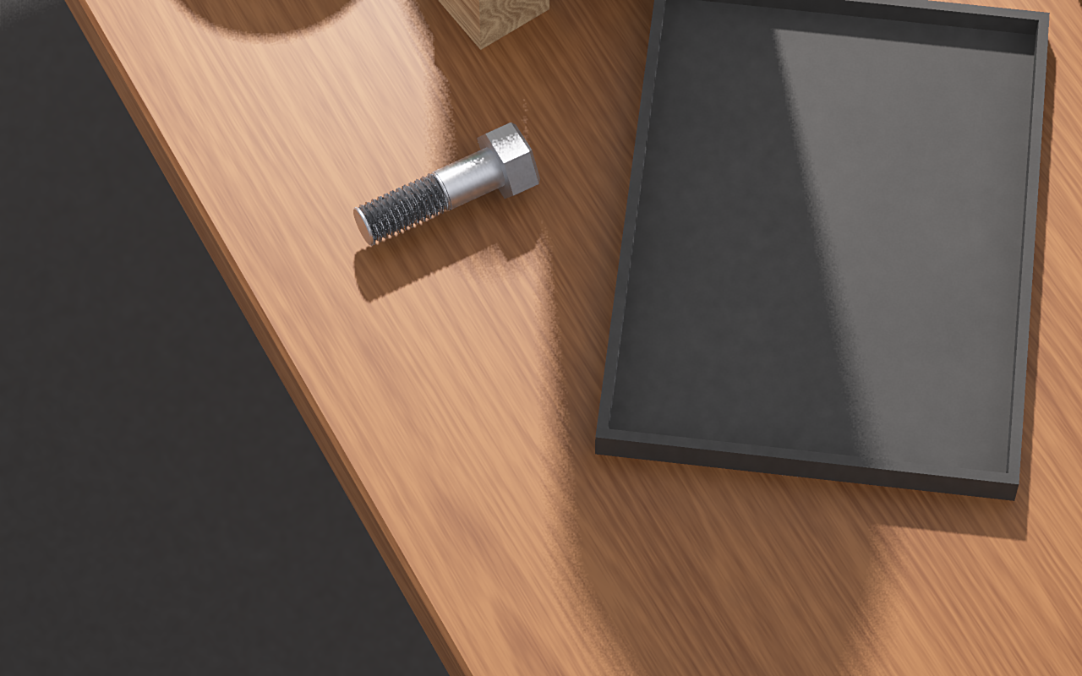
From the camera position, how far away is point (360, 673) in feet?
6.60

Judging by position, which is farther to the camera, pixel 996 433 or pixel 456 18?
pixel 456 18

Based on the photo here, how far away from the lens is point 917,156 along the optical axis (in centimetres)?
127.7

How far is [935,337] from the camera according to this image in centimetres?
123.9

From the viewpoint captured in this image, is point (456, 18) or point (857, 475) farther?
point (456, 18)

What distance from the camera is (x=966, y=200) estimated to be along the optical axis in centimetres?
126.8

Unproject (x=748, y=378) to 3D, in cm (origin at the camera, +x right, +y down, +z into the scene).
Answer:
(7.5, 1.5, 123.1)

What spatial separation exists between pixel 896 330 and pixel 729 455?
0.08 m

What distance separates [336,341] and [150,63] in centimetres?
14.3

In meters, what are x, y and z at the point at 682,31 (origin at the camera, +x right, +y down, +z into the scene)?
(0.054, -0.117, 1.306)

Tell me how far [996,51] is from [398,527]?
30.0 centimetres

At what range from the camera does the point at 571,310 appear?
4.096ft

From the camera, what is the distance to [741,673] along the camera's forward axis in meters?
1.18

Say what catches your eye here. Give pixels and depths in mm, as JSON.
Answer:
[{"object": "bolt", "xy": [453, 185], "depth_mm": 1253}]

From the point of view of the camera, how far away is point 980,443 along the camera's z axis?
121.8cm

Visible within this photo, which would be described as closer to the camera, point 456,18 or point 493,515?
point 493,515

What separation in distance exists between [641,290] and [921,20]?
16.1cm

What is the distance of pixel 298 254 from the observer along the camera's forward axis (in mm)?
1260
